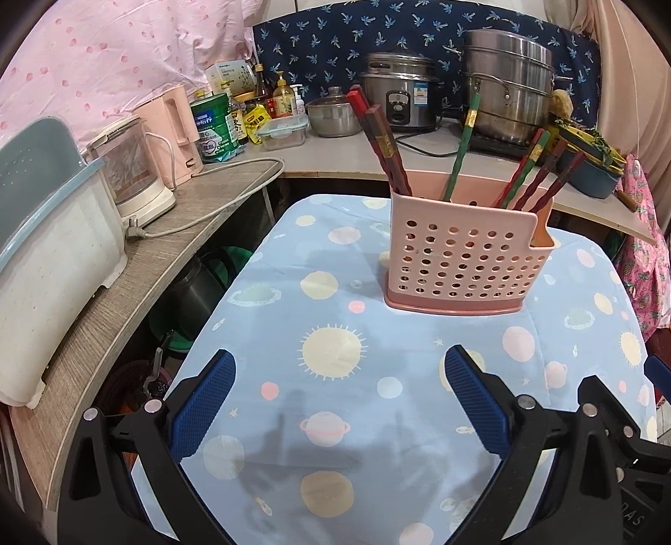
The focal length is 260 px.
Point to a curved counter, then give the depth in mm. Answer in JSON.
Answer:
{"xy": [124, 294], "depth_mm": 284}

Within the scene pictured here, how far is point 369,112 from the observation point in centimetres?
14.4

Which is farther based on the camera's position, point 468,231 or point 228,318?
point 228,318

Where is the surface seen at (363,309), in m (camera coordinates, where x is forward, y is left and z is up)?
(0.302, -0.033, -0.043)

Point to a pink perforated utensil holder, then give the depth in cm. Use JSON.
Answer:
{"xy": [465, 260], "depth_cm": 23.1}

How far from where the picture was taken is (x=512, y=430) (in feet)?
0.177

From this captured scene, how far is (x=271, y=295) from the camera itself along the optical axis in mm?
326

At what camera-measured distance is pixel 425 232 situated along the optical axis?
0.222 metres

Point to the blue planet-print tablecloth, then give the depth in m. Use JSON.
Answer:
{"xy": [337, 358], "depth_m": 0.259}

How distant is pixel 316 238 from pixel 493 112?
0.580 m

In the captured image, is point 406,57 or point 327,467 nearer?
point 327,467

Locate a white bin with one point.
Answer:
(44, 273)

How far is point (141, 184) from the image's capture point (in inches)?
17.54

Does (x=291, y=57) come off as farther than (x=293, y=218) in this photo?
Yes

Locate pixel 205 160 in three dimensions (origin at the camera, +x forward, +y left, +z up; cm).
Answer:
(68.5, 40.2, 34.7)

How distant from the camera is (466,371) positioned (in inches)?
3.45

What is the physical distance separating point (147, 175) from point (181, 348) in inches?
16.54

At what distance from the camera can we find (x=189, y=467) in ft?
0.578

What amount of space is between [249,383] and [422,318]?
0.205 metres

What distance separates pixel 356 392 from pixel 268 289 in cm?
17.4

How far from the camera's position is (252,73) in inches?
34.43
